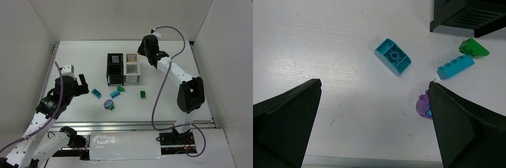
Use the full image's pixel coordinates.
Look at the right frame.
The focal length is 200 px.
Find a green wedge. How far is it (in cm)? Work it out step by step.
Position in the image: (474, 47)
Edge pixels: (462, 41), (480, 56)
Size in the image = √((480 − 462)² + (56 − 41)²) = 23 px
Physical size ≈ 4.5 cm
Depth = focal length × physical size ÷ size in the image = 200 × 4.5 ÷ 23 = 39.1 cm
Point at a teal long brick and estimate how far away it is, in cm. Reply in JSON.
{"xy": [455, 66], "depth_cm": 36.7}
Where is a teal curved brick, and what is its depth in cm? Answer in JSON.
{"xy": [393, 56], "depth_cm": 35.4}
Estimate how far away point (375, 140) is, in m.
0.358
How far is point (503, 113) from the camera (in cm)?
40.3
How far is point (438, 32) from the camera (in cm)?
40.4
